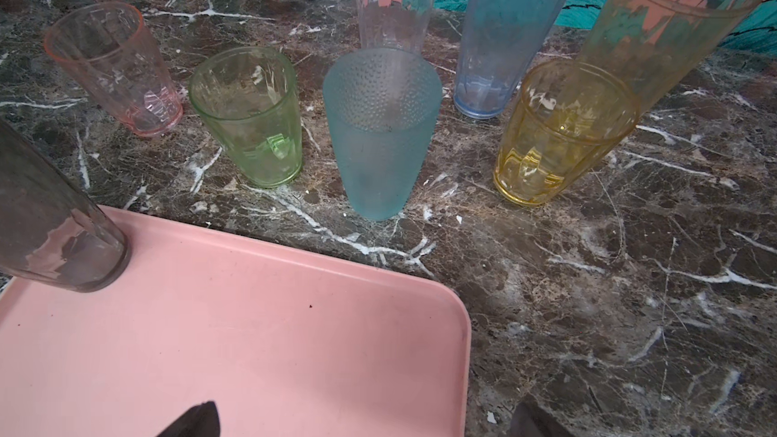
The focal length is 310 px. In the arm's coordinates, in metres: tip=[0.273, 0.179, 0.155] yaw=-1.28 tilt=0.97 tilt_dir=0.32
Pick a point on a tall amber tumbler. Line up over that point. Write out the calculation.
Tall amber tumbler: at (669, 15)
Going straight down, the gripper lands at: (367, 424)
Offset right in the picture ≈ 0.202 m
Offset up in the picture ≈ 0.219 m
Picture right, in the arm's axes = (cos(yaw), sin(yaw)) = (cos(-1.28), sin(-1.28)) = (0.287, -0.958)
Picture up, in the arm's axes = (-sin(yaw), cos(yaw)) = (0.958, 0.287)
Move = offset right × picture right + offset up × picture up = 0.202 × (0.287, -0.958) + 0.219 × (0.958, 0.287) = (0.268, -0.131) m
Goal = tip + move = (0.273, 0.179) + (0.268, -0.131) = (0.541, 0.048) m
Distance to move = √(0.268² + (-0.131)²) = 0.298 m
Lined up already (within 0.02 m)? 0.298 ≥ 0.02, so no
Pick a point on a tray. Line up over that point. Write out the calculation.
Tray: at (322, 347)
Going straight down, the gripper lands at: (367, 424)
Offset right in the picture ≈ -0.035 m
Offset up in the picture ≈ 0.051 m
Picture right, in the arm's axes = (cos(yaw), sin(yaw)) = (cos(-1.28), sin(-1.28)) = (0.287, -0.958)
Picture up, in the arm's axes = (-sin(yaw), cos(yaw)) = (0.958, 0.287)
Move = offset right × picture right + offset up × picture up = -0.035 × (0.287, -0.958) + 0.051 × (0.958, 0.287) = (0.039, 0.048) m
Goal = tip + move = (0.273, 0.179) + (0.039, 0.048) = (0.312, 0.227) m
Distance to move = √(0.039² + 0.048²) = 0.062 m
Lined up already (within 0.02 m)? 0.062 ≥ 0.02, so no
